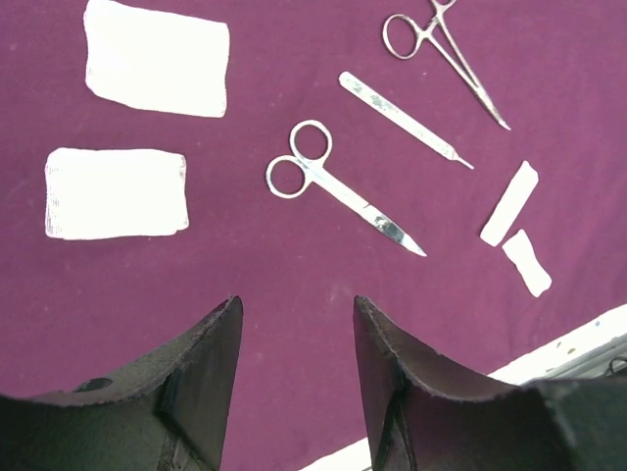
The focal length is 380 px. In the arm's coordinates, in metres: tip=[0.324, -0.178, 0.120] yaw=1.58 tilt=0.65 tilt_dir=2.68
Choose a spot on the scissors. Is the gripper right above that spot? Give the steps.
Scissors: at (312, 167)
Where the gripper would land: (252, 235)
Gap right in the image ≈ 0.039 m
Gap up in the image ≈ 0.042 m
Image right, in the arm's axes = (cos(yaw), sin(yaw)) = (cos(1.58), sin(1.58)) = (-0.009, 1.000)
Image up, in the arm's axes = (-sin(yaw), cos(yaw)) = (-1.000, -0.009)
Move = gap right · image right + gap up · image up = 0.039 · (-0.009, 1.000) + 0.042 · (-1.000, -0.009) = (-0.042, 0.039) m
New position = tip + move = (0.324, -0.178) + (-0.042, 0.039) = (0.282, -0.139) m
Length of the move = √((-0.042)² + 0.039²) = 0.057 m
Lined up (within 0.02 m)? 0.057 ≥ 0.02, so no
